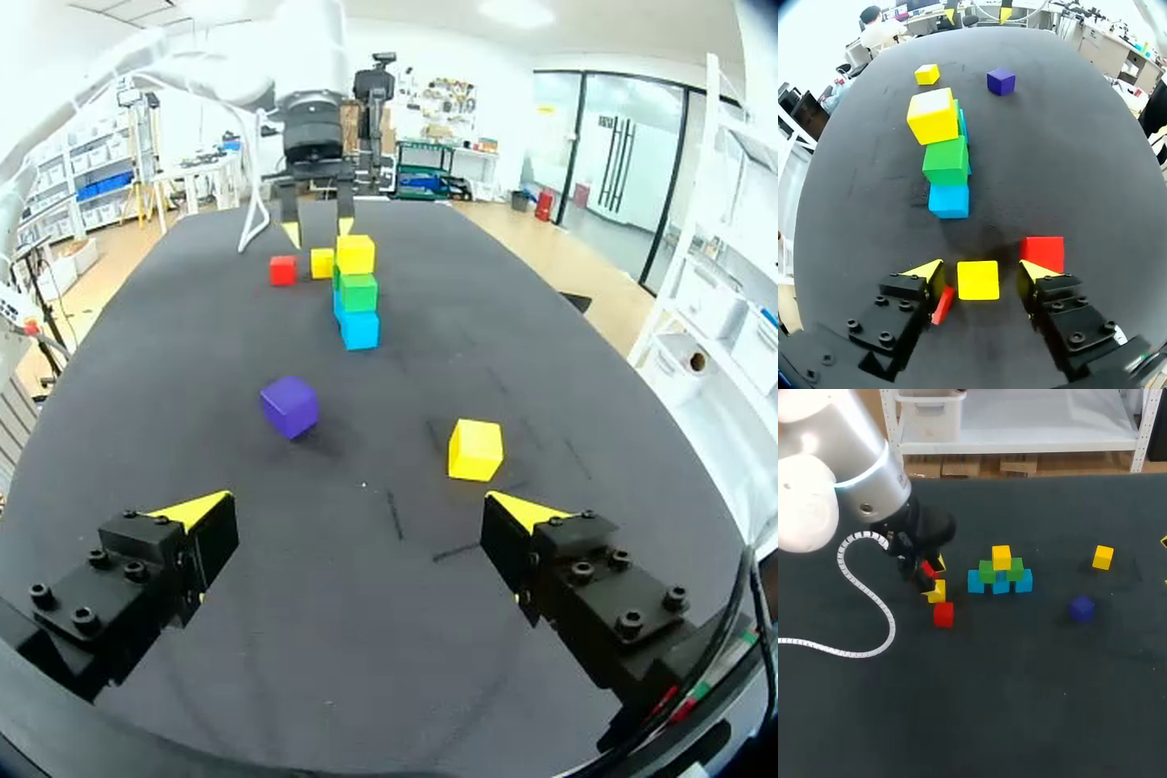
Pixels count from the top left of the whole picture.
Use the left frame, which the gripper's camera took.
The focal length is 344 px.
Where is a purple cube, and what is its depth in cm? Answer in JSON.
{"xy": [288, 405], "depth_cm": 22.6}
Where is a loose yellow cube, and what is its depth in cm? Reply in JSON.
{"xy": [475, 450], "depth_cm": 20.7}
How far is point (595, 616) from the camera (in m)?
0.039
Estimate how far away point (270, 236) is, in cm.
54.7
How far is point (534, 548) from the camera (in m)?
0.068
